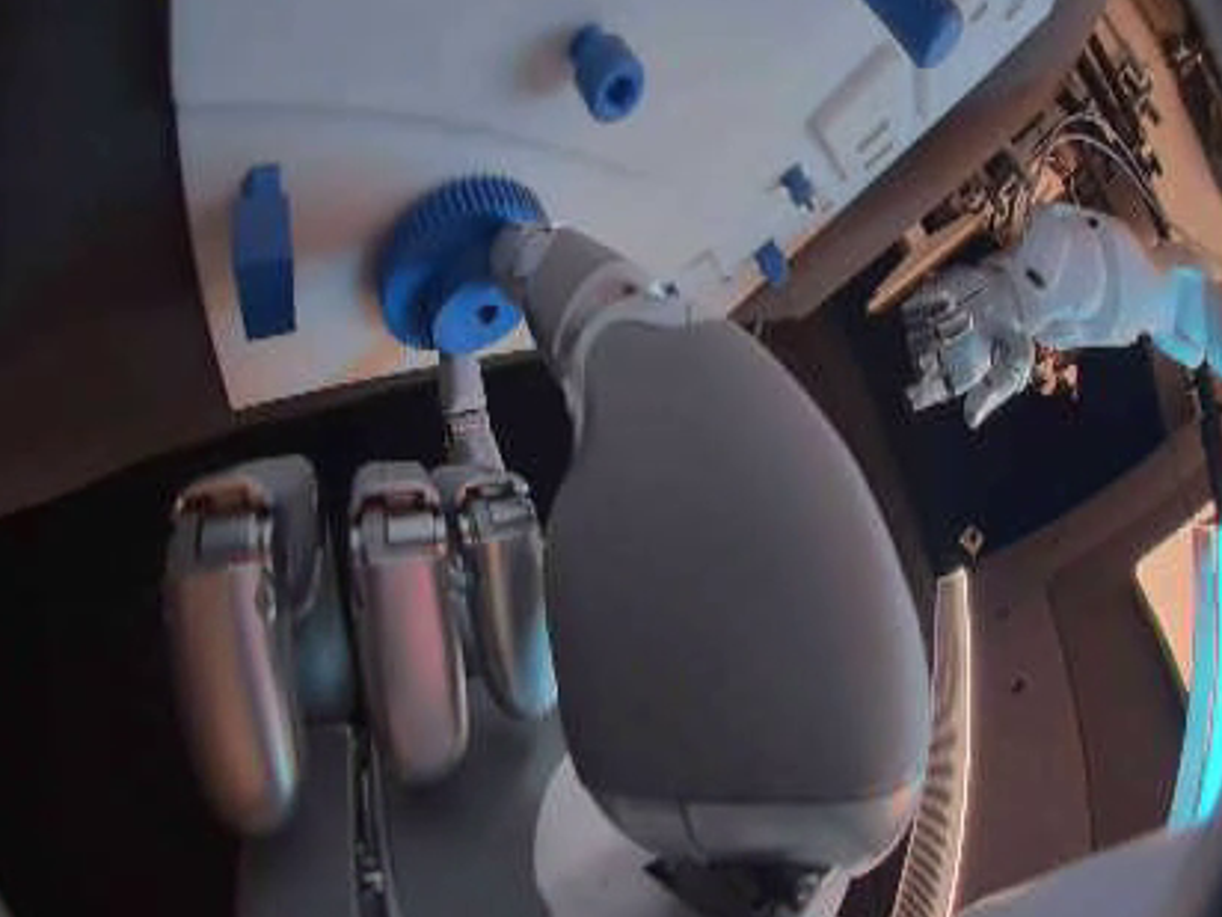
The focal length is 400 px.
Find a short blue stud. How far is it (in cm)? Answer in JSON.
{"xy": [606, 69], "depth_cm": 6.6}
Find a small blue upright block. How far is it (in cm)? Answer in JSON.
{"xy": [265, 247], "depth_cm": 6.2}
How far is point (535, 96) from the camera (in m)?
0.078
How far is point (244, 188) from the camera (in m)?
0.067
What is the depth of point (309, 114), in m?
0.064
